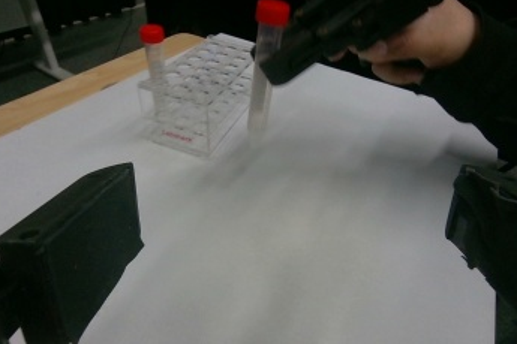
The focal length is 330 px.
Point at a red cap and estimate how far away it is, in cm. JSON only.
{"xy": [274, 9], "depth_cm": 20.4}
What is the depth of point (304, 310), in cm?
24.5
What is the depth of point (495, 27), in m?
0.244
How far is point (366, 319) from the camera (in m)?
0.242
